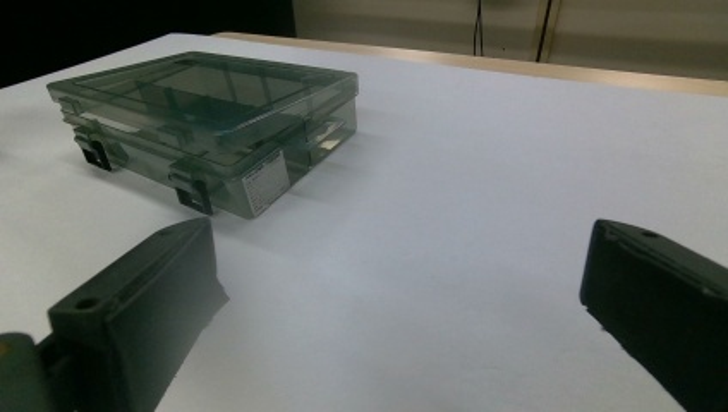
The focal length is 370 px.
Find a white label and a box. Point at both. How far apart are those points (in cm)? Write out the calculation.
White label: pixel (266, 182), depth ≈ 22.9 cm
Box: pixel (234, 151), depth ≈ 20.6 cm
Difference across the image ≈ 2.0 cm
Depth difference = 22.9 - 20.6 = 2.3 cm
Straight-line distance = √(difference across the image² + depth difference²) = √(2.0² + 2.3²) = 3.0 cm
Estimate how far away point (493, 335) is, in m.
0.16
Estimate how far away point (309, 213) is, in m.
0.23
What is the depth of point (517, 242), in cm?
19.9
